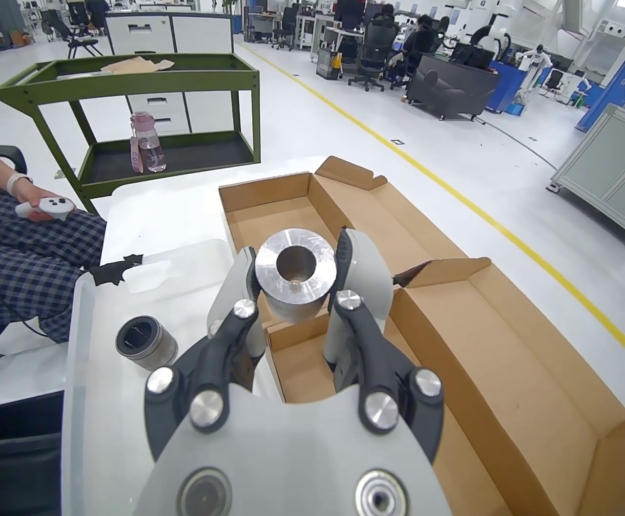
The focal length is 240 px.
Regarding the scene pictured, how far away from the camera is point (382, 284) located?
10.0cm

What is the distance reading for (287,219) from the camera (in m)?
0.526

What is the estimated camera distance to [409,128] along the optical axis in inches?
108.75

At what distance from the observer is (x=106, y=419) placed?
272 mm

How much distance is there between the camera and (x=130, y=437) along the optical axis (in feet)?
0.866

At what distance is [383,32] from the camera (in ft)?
10.427

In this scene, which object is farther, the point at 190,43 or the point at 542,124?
the point at 542,124

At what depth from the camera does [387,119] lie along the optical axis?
288.9 cm

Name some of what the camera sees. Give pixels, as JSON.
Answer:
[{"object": "dark ring bearing", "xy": [145, 341]}, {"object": "shiny metal sleeve", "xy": [295, 279]}, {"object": "clear plastic tray", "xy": [73, 352]}]

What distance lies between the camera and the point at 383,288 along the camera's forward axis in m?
0.099

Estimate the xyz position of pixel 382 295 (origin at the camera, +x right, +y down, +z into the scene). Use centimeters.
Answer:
(3.4, 2.0, 9.8)

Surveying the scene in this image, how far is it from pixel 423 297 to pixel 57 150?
103.6 cm

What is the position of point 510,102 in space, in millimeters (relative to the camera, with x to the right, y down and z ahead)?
(3648, -2577, 3734)

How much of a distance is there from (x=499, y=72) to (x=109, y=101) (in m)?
5.432

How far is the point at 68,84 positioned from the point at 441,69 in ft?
12.839

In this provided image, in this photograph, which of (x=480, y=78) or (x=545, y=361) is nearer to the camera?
(x=545, y=361)

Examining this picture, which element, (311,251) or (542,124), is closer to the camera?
(311,251)

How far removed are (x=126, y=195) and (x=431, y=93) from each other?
3.946m
